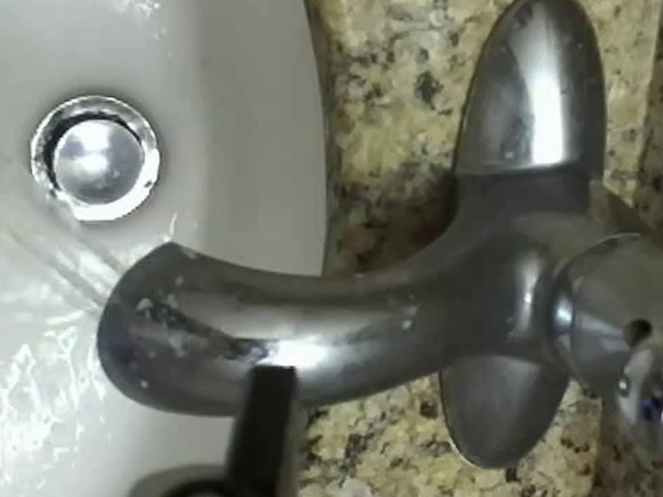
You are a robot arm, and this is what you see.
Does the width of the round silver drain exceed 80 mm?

no

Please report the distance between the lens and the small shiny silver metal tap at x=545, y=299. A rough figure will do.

~277 mm

